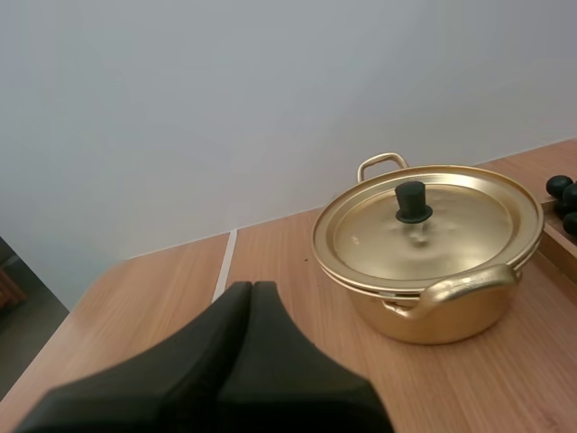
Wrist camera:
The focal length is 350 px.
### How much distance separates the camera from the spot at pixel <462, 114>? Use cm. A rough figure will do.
Roughly 44 cm

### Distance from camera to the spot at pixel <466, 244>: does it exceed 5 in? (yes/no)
Yes

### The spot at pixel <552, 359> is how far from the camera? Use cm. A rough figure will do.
Roughly 23 cm

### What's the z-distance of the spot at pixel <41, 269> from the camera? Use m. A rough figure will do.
Roughly 0.56 m

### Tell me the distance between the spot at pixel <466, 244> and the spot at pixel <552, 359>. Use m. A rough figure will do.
Roughly 0.09 m

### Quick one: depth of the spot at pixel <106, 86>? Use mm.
Roughly 420 mm

